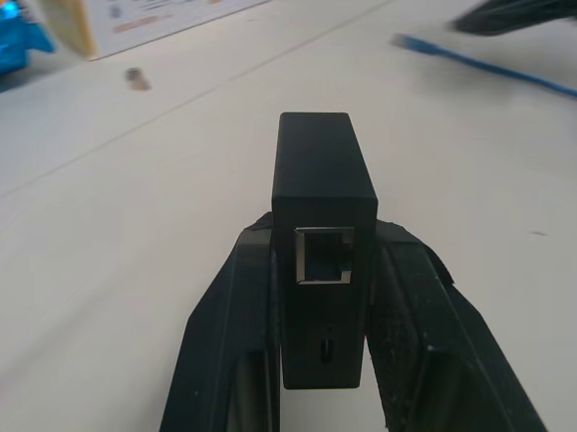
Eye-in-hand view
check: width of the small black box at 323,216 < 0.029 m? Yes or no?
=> Yes
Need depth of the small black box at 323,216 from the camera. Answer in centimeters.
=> About 7 cm
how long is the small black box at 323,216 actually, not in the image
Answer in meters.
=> About 0.07 m
